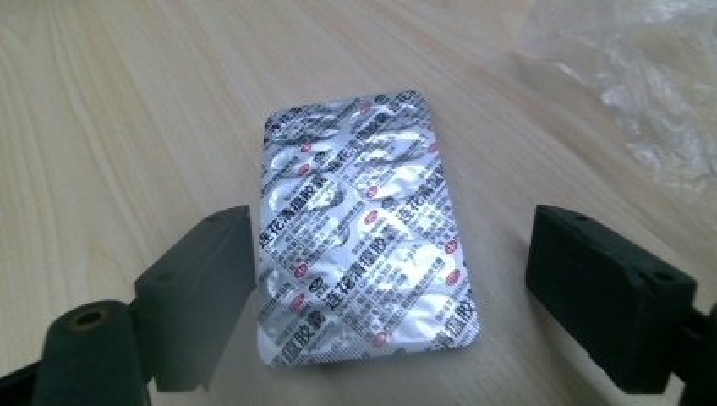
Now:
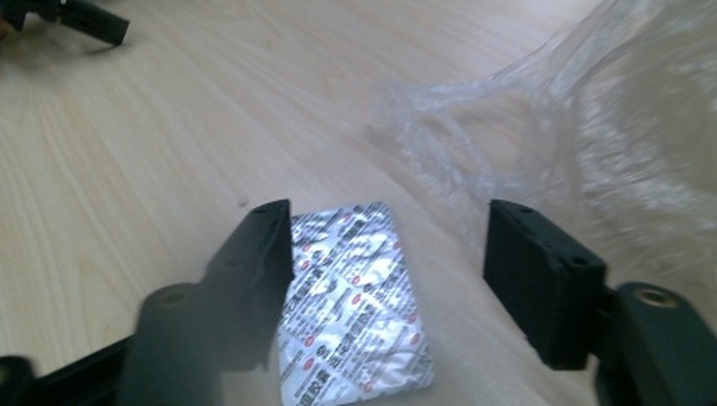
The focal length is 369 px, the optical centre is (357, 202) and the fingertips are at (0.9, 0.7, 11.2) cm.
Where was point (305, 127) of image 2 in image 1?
[411, 52]
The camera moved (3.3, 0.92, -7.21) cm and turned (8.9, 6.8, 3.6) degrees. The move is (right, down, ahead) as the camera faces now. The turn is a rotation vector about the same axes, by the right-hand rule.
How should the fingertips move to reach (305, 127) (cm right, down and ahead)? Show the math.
Same point in image 1: (411, 52)
Lens distortion: small
Without the rotation = (411, 52) rotated by (-8.9, -6.8, -3.6) degrees = (358, 115)
Disparity in x = 358 - 305 = 53 px
Pixels from centre = 358 - 357 = 1 px
Depth = (focal length * move right - pixels from centre * move ahead) / disparity = (369 * 3.3 - 1 * (-7.21)) / 53 = (1217.7 - (-7.21)) / 53 = 1224.91 / 53 = 23.1 cm
Right of the camera = (x - centre x) * depth / focal length = (305 - 357) * 23.1 / 369 = -3.3 cm
Down from the camera = (y - centre y) * depth / focal length = (127 - 202) * 23.1 / 369 = -4.7 cm
Offset = (right, down, depth) - fingertips = (-3.3, -4.7, 23.1) - (0.9, 0.7, 11.2) = (-4.2, -5.4, 11.9) cm
Between the fingers? no
